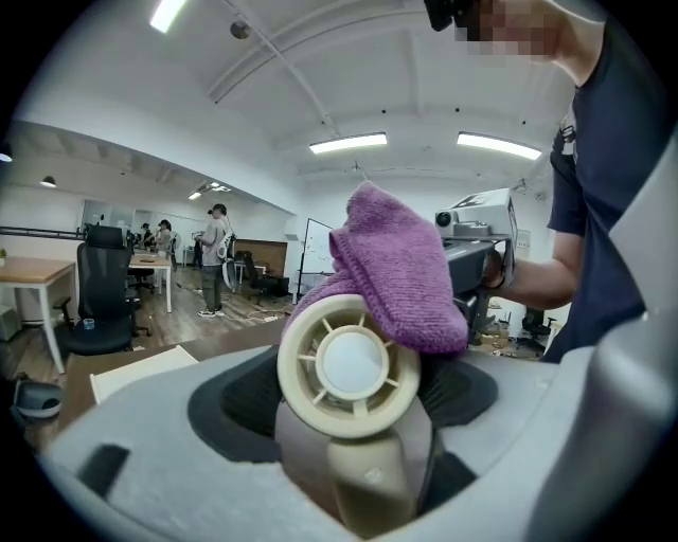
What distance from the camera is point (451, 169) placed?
7.982 ft

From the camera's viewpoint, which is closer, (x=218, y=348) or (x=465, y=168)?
(x=218, y=348)

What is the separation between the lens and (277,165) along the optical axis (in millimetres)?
3028

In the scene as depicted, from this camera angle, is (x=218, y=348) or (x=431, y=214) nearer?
(x=218, y=348)

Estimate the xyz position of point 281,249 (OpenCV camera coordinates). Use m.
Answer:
(-1.782, -0.535, 4.340)

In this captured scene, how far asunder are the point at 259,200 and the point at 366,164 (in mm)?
2416

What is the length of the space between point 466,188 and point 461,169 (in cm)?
42.6

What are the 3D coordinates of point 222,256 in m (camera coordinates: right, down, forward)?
(-1.782, -0.168, 2.028)

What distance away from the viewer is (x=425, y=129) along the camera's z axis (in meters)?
1.92

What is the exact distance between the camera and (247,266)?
3.12m

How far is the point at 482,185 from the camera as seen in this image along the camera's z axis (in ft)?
7.98

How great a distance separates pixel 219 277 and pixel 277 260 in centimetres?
230.2

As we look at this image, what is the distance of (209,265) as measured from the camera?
6.408 feet

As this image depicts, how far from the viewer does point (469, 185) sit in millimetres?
2549

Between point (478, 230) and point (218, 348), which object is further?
point (218, 348)

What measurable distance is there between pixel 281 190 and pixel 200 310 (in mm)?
2897

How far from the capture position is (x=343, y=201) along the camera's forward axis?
3.62m
